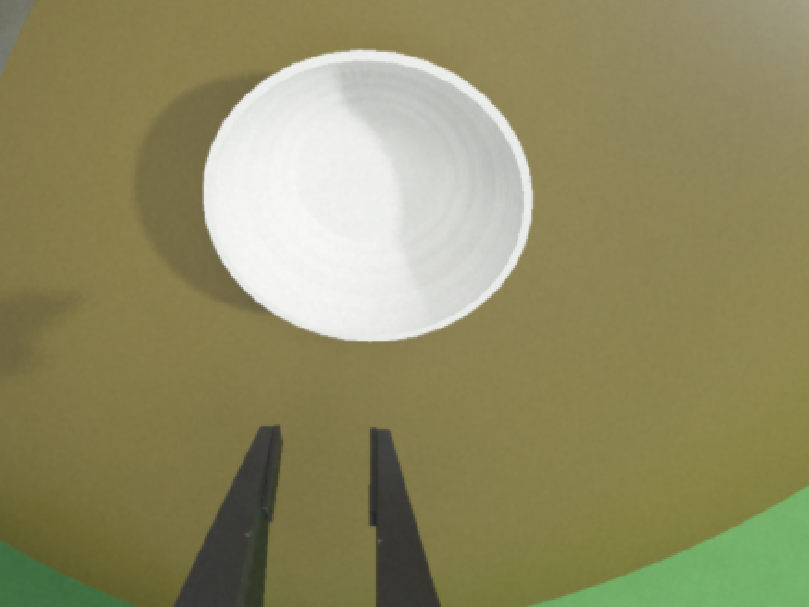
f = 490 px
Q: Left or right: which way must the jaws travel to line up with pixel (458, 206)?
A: Right
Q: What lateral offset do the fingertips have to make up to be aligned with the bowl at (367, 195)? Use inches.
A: Right 0.3 in
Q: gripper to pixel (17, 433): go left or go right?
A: Left
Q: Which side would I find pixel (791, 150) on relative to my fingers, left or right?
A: Right
